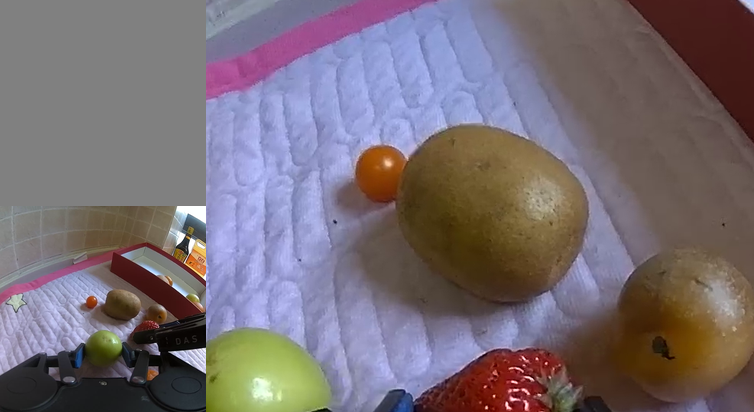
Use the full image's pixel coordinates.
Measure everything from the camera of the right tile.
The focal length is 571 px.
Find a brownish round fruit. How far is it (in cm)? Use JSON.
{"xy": [685, 323], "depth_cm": 15.0}
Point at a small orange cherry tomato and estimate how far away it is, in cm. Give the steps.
Location: (380, 173)
Edges: (370, 200), (386, 144)
Size in pixels = sqrt((386 - 370)^2 + (200 - 144)^2) = 58 px
Actual size: about 2.4 cm
Depth = focal length * actual size / size in pixels = 571 * 2.4 / 58 = 23.6 cm
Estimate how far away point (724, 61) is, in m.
0.202
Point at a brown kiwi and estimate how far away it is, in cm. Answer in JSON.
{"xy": [491, 211], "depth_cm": 17.3}
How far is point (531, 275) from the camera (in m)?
0.179
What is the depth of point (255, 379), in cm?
15.7
